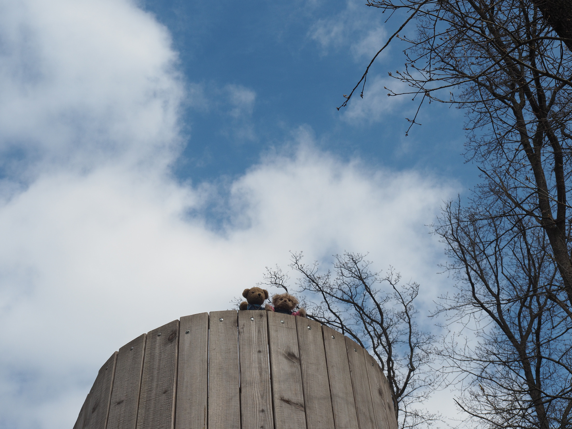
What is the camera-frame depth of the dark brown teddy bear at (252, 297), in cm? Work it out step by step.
Opposite edges: (242, 296), (268, 296)
True span parallel to the image plane ≈ 28.0 cm
Span in pixels = 268 − 242 = 26 px
Focal length ≈ 480 px
Depth = focal length × true span / span in pixels = 480 × 28.0 / 26 = 516.9 cm
